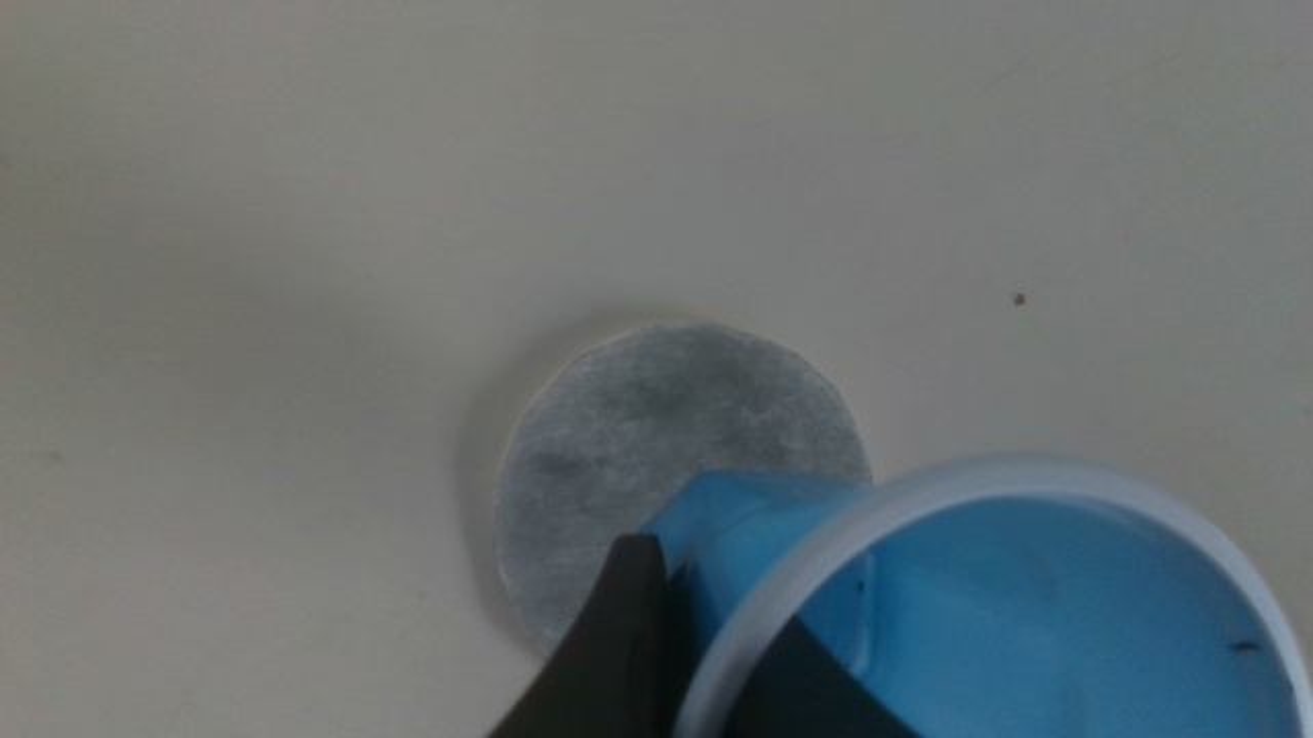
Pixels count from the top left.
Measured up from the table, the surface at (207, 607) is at 0.0 centimeters.
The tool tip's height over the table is 8.9 centimeters.
